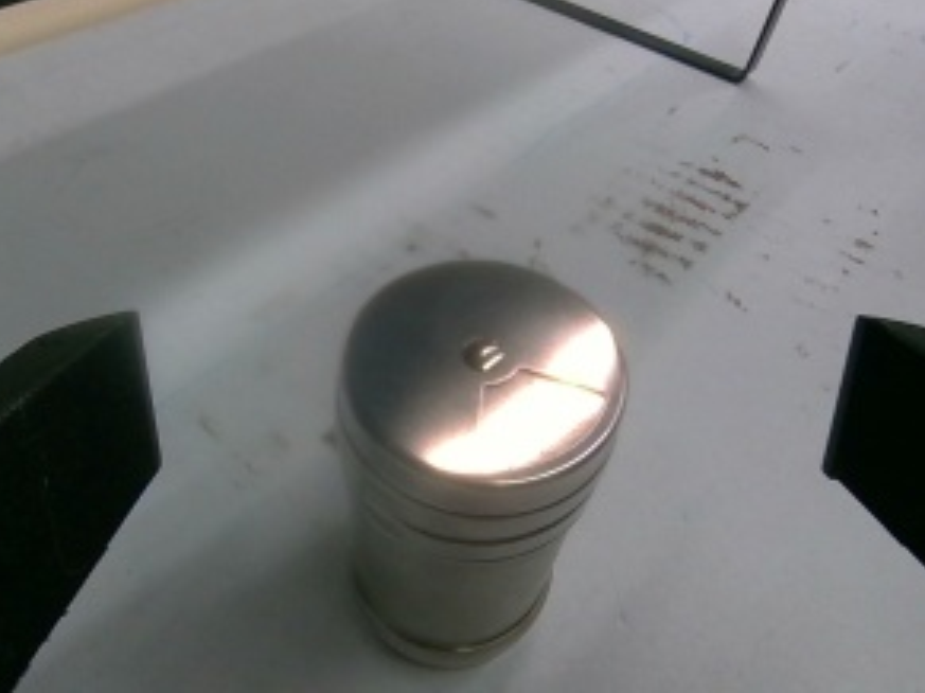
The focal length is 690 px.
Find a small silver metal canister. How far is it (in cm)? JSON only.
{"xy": [481, 379], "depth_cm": 9.4}
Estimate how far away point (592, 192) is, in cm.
25.3
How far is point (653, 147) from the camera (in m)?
0.28
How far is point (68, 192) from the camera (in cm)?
24.0
